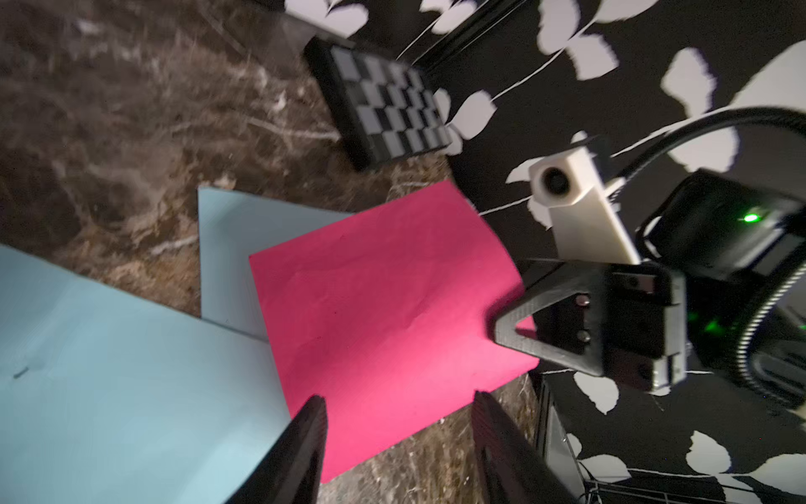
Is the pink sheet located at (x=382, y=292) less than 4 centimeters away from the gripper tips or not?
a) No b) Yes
a
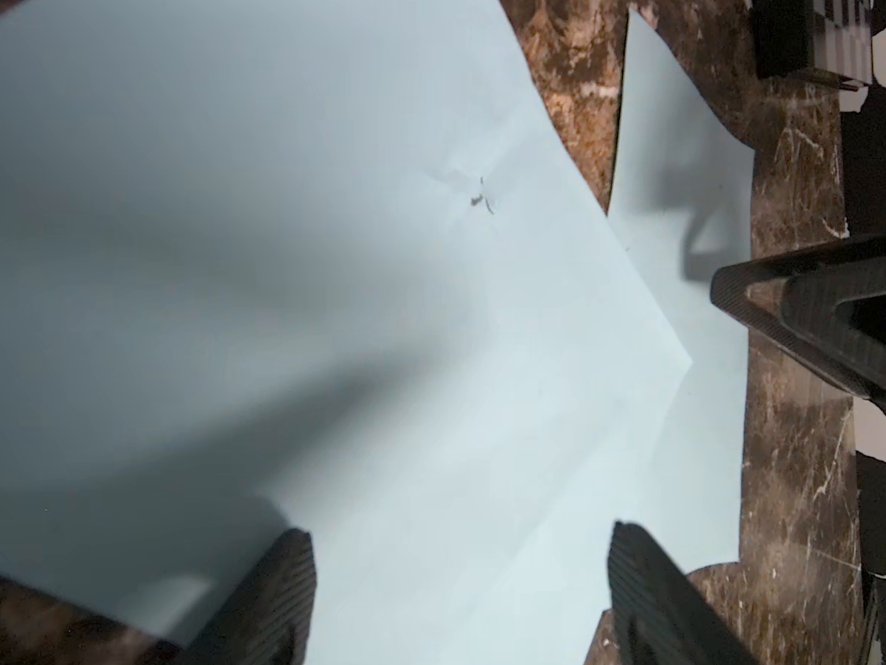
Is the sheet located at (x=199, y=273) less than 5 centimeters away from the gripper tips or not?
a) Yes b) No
b
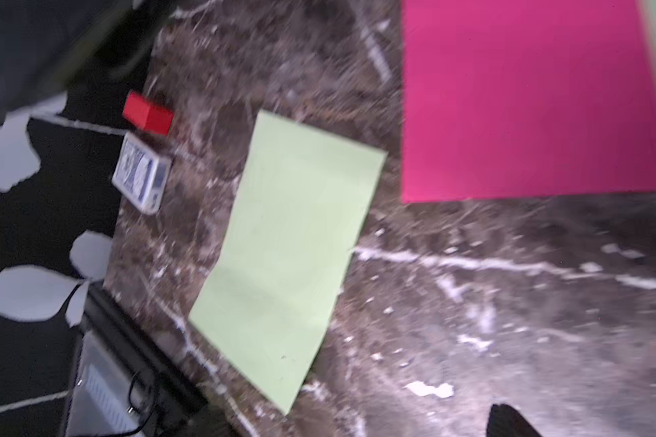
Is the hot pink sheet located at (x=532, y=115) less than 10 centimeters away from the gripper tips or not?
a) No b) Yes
a
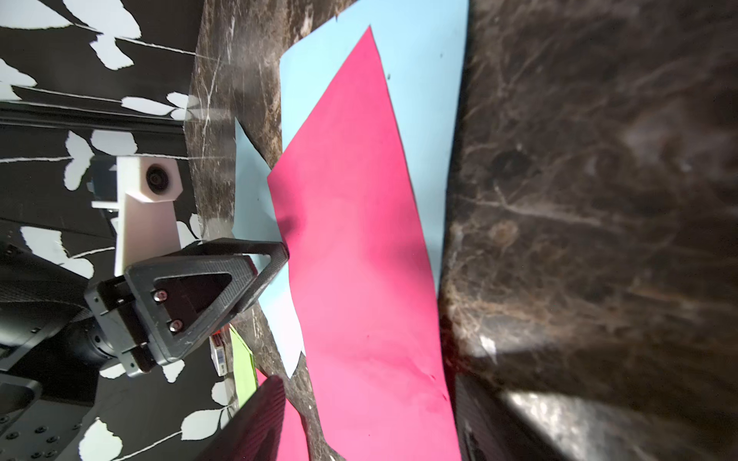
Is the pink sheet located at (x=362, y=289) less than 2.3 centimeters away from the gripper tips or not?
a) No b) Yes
a
